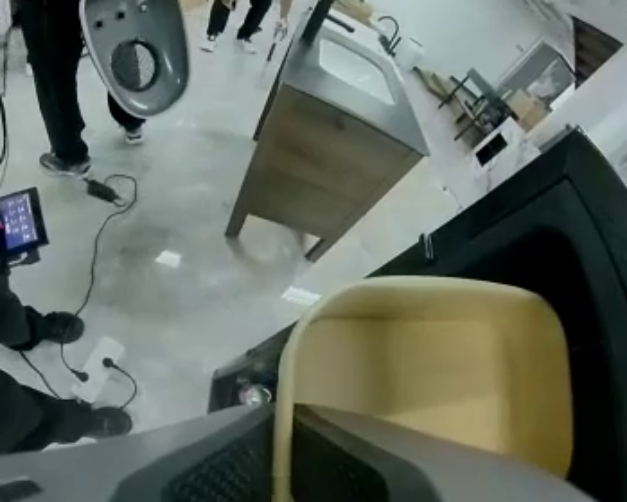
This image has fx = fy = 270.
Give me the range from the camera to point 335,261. 1486 mm.
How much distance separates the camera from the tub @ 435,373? 126 mm.
